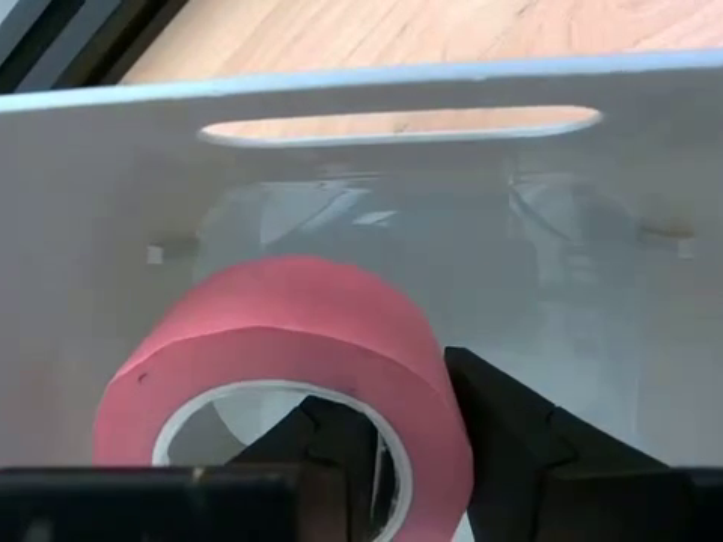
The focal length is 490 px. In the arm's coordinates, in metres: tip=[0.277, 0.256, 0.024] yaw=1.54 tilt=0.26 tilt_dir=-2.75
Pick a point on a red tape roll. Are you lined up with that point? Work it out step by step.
Red tape roll: pixel (283, 339)
Where the gripper would land: (406, 361)
Offset right in the image ~ -0.016 m
Offset up in the image ~ 0.014 m
Image right, in the arm's axes = (cos(yaw), sin(yaw)) = (cos(1.54), sin(1.54)) = (0.031, 1.000)
Image up, in the arm's axes = (-sin(yaw), cos(yaw)) = (-1.000, 0.031)
Move = offset right * image right + offset up * image up = -0.016 * (0.031, 1.000) + 0.014 * (-1.000, 0.031) = (-0.014, -0.016) m
New position = tip + move = (0.277, 0.256) + (-0.014, -0.016) = (0.263, 0.240) m
Distance to move = sqrt((-0.014)**2 + (-0.016)**2) = 0.021 m
Lined up (within 0.02 m)? 0.021 >= 0.02, so no
